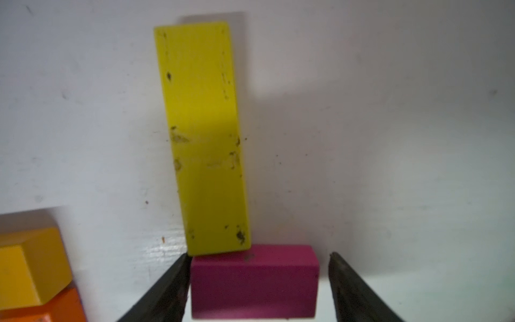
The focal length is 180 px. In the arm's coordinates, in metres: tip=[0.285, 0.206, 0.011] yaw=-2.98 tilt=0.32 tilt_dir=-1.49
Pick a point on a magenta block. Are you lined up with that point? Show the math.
Magenta block: pixel (255, 281)
Going straight down, the gripper lands at: (257, 262)
Gap right in the picture ≈ -0.001 m
Gap up in the picture ≈ 0.005 m (measured parallel to the ground, though from here the point appears below the landing spot)
Picture right, in the arm's axes = (cos(yaw), sin(yaw)) = (cos(-2.98), sin(-2.98)) = (-0.987, -0.161)
Picture up, in the arm's axes = (-sin(yaw), cos(yaw)) = (0.161, -0.987)
Move = gap right · picture right + gap up · picture up = -0.001 · (-0.987, -0.161) + 0.005 · (0.161, -0.987) = (0.002, -0.005) m
Goal = tip + move = (0.285, 0.206) + (0.002, -0.005) = (0.287, 0.201) m
Length of the move = √(0.002² + (-0.005)²) = 0.005 m
Lined up (within 0.02 m)? 0.005 < 0.02, so yes
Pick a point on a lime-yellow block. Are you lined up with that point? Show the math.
Lime-yellow block: pixel (203, 140)
Going straight down, the gripper lands at: (257, 262)
Gap right in the picture ≈ -0.023 m
Gap up in the picture ≈ 0.060 m
Picture right, in the arm's axes = (cos(yaw), sin(yaw)) = (cos(-2.98), sin(-2.98)) = (-0.987, -0.161)
Picture up, in the arm's axes = (-sin(yaw), cos(yaw)) = (0.161, -0.987)
Move = gap right · picture right + gap up · picture up = -0.023 · (-0.987, -0.161) + 0.060 · (0.161, -0.987) = (0.032, -0.056) m
Goal = tip + move = (0.285, 0.206) + (0.032, -0.056) = (0.317, 0.150) m
Length of the move = √(0.032² + (-0.056)²) = 0.064 m
Lined up (within 0.02 m)? 0.064 ≥ 0.02, so no
